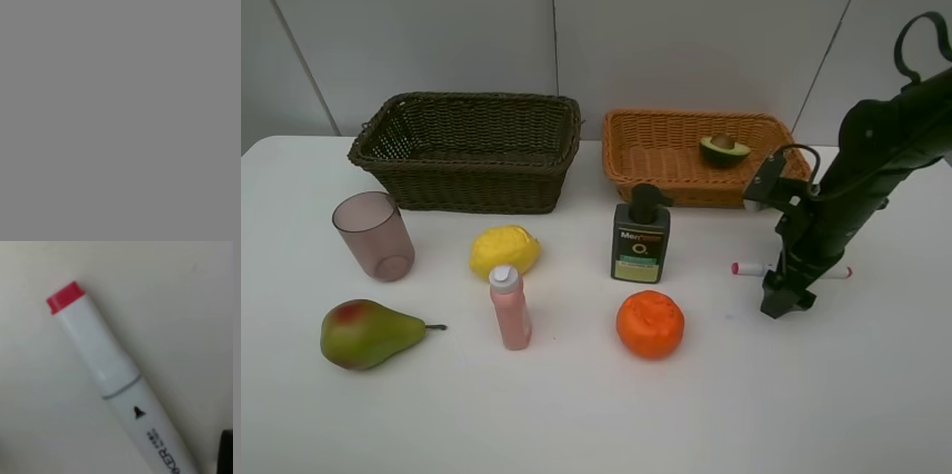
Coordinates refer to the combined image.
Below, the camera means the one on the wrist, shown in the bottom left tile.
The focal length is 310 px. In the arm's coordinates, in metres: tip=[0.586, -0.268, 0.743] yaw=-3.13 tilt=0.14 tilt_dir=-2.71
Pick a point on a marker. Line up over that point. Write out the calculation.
Marker: at (113, 376)
Spot straight below the gripper: (98, 444)
Offset right in the picture ≈ 0.003 m
Offset up in the picture ≈ 0.032 m
Picture right, in the arm's axes = (cos(yaw), sin(yaw)) = (cos(-3.13), sin(-3.13)) = (-1.000, -0.012)
Picture up, in the arm's axes = (-sin(yaw), cos(yaw)) = (0.012, -1.000)
Move = offset right × picture right + offset up × picture up = 0.003 × (-1.000, -0.012) + 0.032 × (0.012, -1.000) = (-0.003, -0.032) m
Target = tip + move = (0.586, -0.268) + (-0.003, -0.032) = (0.583, -0.300) m
Length of the move = √((-0.003)² + (-0.032)²) = 0.032 m
Lined up already (within 0.02 m)? 0.032 ≥ 0.02, so no
